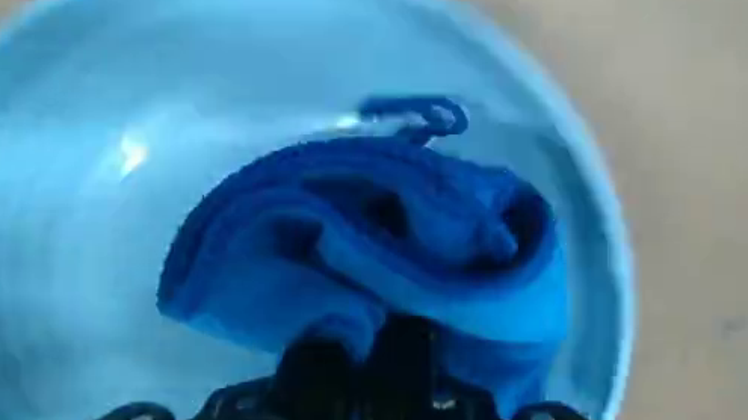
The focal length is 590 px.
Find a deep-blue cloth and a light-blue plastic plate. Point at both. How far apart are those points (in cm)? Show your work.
Deep-blue cloth: pixel (334, 233), depth: about 13.9 cm
Light-blue plastic plate: pixel (174, 62), depth: about 16.1 cm
Offset in the image plane: about 6.4 cm
Depth offset = 16.1 - 13.9 = 2.2 cm
Total distance = sqrt(offset in the image plane^2 + depth offset^2) = sqrt(6.4^2 + 2.2^2) = 6.8 cm
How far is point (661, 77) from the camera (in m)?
0.168
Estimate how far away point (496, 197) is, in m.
0.147
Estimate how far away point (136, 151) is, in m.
0.167
